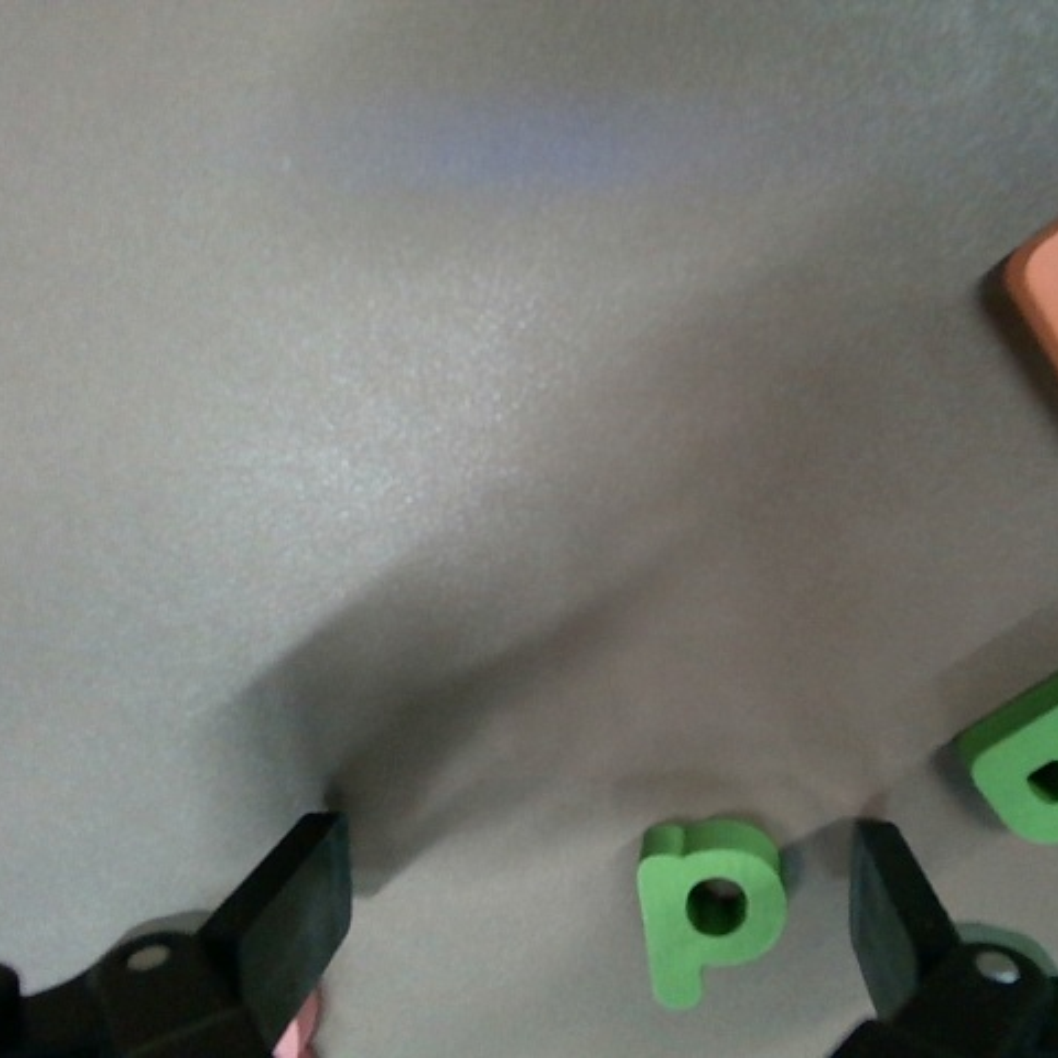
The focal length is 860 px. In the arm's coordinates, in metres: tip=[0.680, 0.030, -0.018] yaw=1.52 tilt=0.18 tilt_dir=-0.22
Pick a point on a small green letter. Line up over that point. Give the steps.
Small green letter: at (708, 876)
Going straight down, the gripper lands at: (601, 861)
Offset right in the picture ≈ 0.020 m
Offset up in the picture ≈ 0.011 m
Picture right, in the arm's axes = (cos(yaw), sin(yaw)) = (cos(1.52), sin(1.52)) = (0.051, 0.999)
Picture up, in the arm's axes = (-sin(yaw), cos(yaw)) = (-0.999, 0.051)
Move = offset right × picture right + offset up × picture up = 0.020 × (0.051, 0.999) + 0.011 × (-0.999, 0.051) = (-0.010, 0.021) m
New position = tip + move = (0.680, 0.030) + (-0.010, 0.021) = (0.670, 0.051) m
Distance to move = √((-0.010)² + 0.021²) = 0.023 m
Lined up already (within 0.02 m)? 0.023 ≥ 0.02, so no
